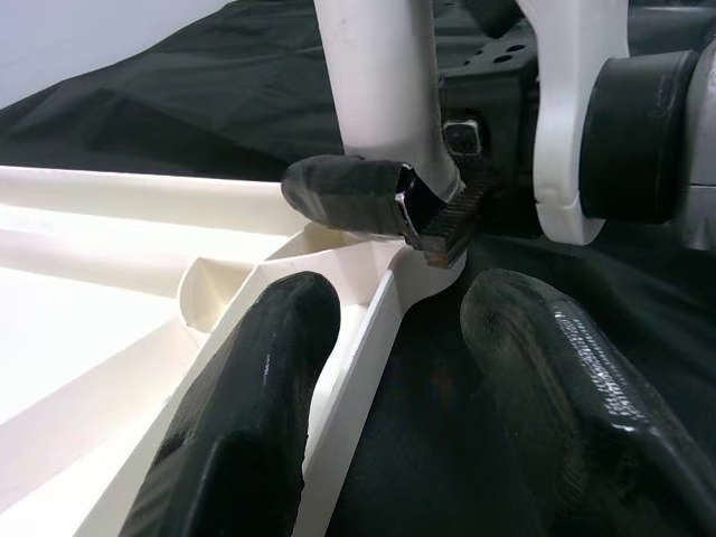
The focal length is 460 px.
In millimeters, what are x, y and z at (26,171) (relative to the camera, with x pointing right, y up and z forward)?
(-173, 49, 233)

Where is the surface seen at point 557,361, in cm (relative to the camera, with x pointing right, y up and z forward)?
(2.7, -1.3, 6.4)

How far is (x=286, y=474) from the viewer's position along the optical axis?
0.07 meters

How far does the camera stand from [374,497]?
0.390ft

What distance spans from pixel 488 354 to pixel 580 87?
6.1cm

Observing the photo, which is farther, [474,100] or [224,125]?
[224,125]

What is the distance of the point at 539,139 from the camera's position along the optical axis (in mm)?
103

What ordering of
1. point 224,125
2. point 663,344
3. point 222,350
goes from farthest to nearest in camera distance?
point 224,125
point 663,344
point 222,350

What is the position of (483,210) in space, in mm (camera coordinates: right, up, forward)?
(33, 15, 123)

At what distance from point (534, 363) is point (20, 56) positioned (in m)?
0.62

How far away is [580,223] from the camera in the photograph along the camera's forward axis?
0.11m

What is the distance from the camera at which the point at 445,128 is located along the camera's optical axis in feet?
0.40

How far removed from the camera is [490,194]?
12.1 cm

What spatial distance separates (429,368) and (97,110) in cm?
35.5

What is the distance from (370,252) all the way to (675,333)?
0.320 feet

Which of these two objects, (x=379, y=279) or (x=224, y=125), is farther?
(x=224, y=125)

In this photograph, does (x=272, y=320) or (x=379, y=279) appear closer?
(x=272, y=320)

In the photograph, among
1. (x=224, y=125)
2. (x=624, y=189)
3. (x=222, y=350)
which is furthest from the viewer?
(x=224, y=125)

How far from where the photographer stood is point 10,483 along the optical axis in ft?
0.41

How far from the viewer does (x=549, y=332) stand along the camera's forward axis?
0.223ft

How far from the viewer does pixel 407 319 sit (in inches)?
6.37

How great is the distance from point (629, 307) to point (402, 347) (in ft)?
0.25
